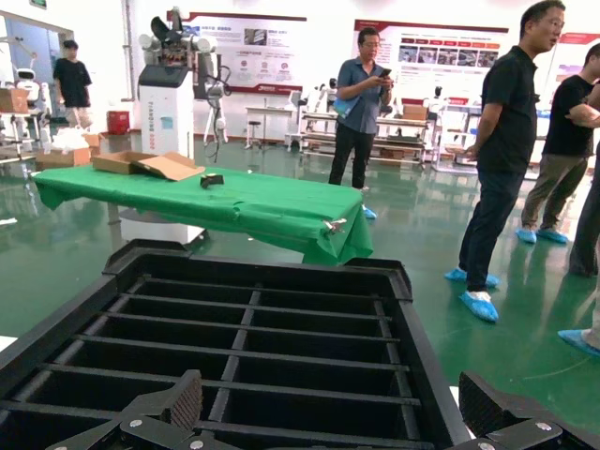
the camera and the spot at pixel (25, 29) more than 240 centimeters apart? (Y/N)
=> Y
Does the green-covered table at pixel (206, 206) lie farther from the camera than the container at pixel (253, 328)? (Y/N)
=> Y
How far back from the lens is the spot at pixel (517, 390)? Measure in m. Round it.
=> 1.51 meters
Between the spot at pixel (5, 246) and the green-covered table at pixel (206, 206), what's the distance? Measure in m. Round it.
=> 2.20 meters
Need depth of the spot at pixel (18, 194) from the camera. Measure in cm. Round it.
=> 359 centimeters
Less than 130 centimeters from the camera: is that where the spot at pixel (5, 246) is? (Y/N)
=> N
